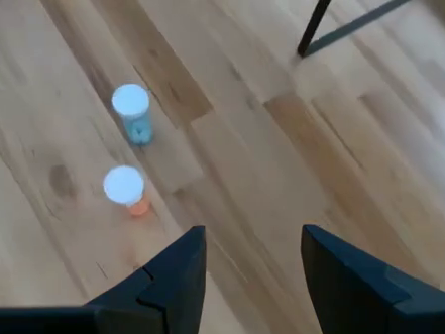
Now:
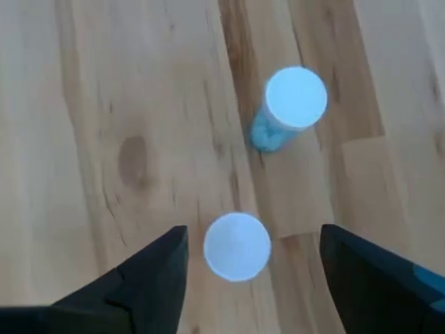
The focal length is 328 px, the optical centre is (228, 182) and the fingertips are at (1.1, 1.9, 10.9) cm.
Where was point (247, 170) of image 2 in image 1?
[136, 159]
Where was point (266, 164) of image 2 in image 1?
[146, 152]
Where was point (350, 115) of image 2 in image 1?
[189, 105]
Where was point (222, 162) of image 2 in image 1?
[118, 161]
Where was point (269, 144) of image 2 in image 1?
[142, 138]
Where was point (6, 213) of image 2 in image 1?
out of view
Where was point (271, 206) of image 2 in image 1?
[159, 176]
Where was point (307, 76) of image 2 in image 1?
[133, 86]
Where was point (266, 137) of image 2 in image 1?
[138, 134]
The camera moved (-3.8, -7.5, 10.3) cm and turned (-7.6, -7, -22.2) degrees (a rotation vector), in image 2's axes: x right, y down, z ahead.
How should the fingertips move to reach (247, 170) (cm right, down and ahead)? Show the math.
Same point in image 1: (136, 159)
Lens distortion: small
With the camera's turn undone = (136, 159) rotated by (7.6, 7, 22.2) degrees = (199, 91)
Disparity in y = 91 - 170 = -79 px
Pixels from centre = 91 - 182 = -91 px
Depth = (focal length · move down - pixels from centre · move ahead) / disparity = (328 · (-7.5) - (-91) · 10.3) / (-79) = (-2460 - (-937.3)) / (-79) = -1522.7 / (-79) = 19.3 cm
Right of the camera = (x - centre x) · depth / focal length = (247 - 228) · 19.3 / 328 = 1.1 cm
Down from the camera = (y - centre y) · depth / focal length = (170 - 182) · 19.3 / 328 = -0.7 cm
Offset = (right, down, depth) - fingertips = (1.1, -0.7, 19.3) - (1.1, 1.9, 10.9) = (0.0, -2.6, 8.4) cm
If I closed now, would that point be between the fingertips? no
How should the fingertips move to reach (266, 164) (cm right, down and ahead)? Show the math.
Same point in image 1: (146, 152)
Lens distortion: small
With the camera's turn undone = (146, 152) rotated by (7.6, 7, 22.2) degrees = (211, 88)
Disparity in y = 88 - 164 = -76 px
Pixels from centre = 88 - 182 = -94 px
Depth = (focal length · move down - pixels from centre · move ahead) / disparity = (328 · (-7.5) - (-94) · 10.3) / (-76) = (-2460 - (-968.2)) / (-76) = -1491.8 / (-76) = 19.6 cm
Right of the camera = (x - centre x) · depth / focal length = (266 - 228) · 19.6 / 328 = 2.3 cm
Down from the camera = (y - centre y) · depth / focal length = (164 - 182) · 19.6 / 328 = -1.1 cm
Offset = (right, down, depth) - fingertips = (2.3, -1.1, 19.6) - (1.1, 1.9, 10.9) = (1.2, -3.0, 8.7) cm
If I closed now, would that point be between the fingertips? no
